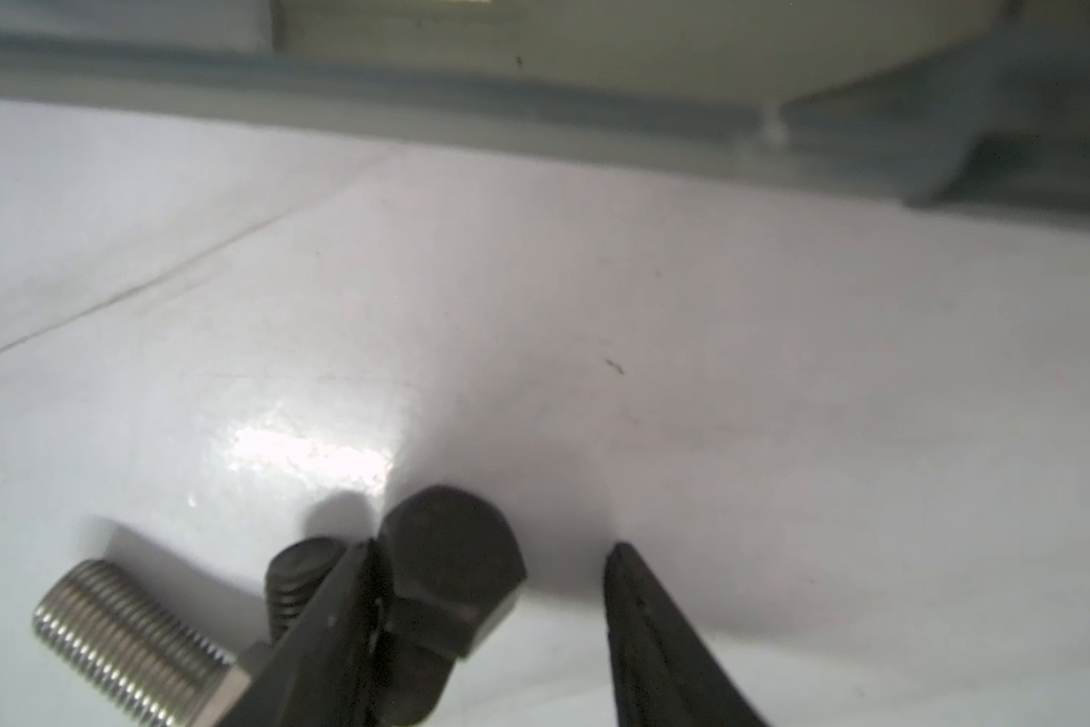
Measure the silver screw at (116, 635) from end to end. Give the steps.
True size ≈ 3.8 cm
Endpoints: (53, 585), (200, 702)
Apparent size = √((200 − 53)² + (702 − 585)²) = 188 px
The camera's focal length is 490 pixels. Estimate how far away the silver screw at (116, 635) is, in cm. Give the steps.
Depth = focal length × true size / apparent size = 490 × 3.8 / 188 = 9.9 cm
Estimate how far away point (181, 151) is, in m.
0.090
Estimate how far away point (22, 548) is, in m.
0.114
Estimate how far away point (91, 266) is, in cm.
9.7
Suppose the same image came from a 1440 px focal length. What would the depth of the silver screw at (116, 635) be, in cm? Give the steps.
Depth = focal length × true size / apparent size = 1440 × 3.8 / 188 = 29.1 cm
